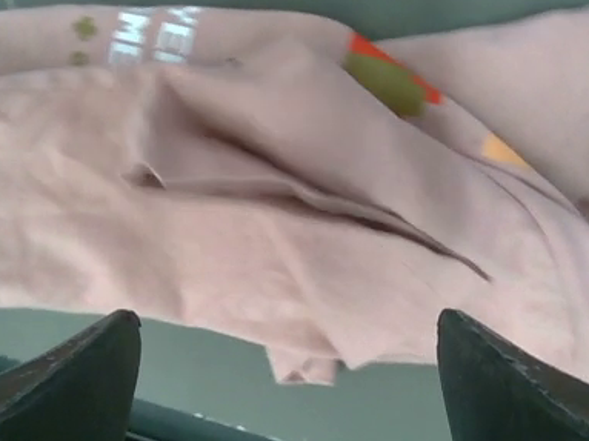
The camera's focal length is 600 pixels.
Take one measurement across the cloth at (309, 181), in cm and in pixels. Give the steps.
Physical size ≈ 17.6 cm
Opposite edges: (285, 380), (330, 21)
Apparent size = √((330 - 285)² + (380 - 21)²) = 362 px
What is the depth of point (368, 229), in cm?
24.9
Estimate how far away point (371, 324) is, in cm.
27.3
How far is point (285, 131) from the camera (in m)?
0.228
